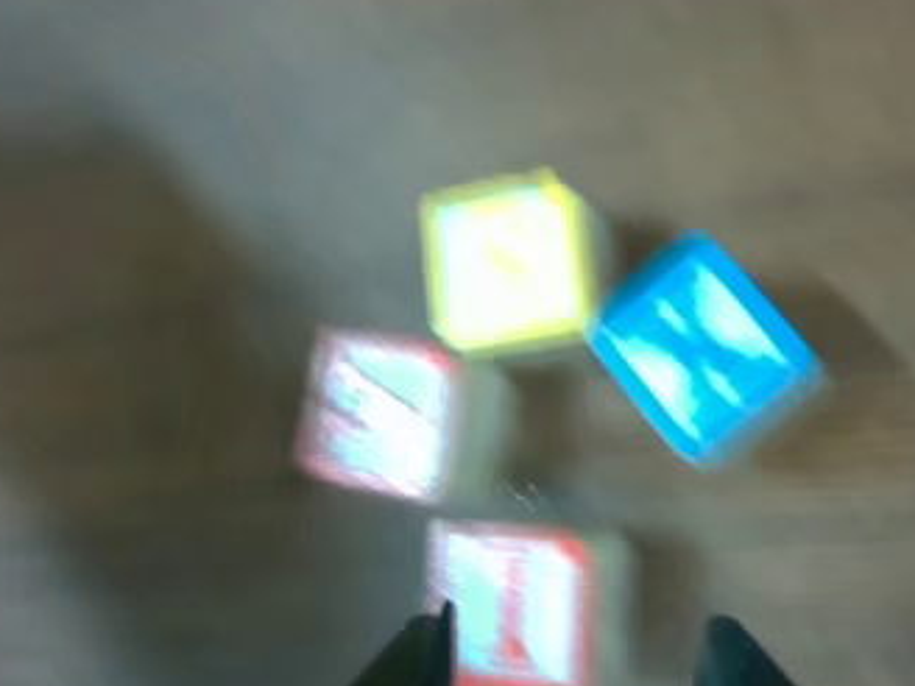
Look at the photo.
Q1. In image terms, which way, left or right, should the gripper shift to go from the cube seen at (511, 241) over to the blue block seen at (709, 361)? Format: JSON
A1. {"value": "right"}

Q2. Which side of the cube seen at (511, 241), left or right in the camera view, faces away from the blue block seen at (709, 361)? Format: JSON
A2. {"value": "left"}

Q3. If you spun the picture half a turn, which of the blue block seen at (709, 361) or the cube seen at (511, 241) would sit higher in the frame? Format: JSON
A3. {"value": "the blue block"}

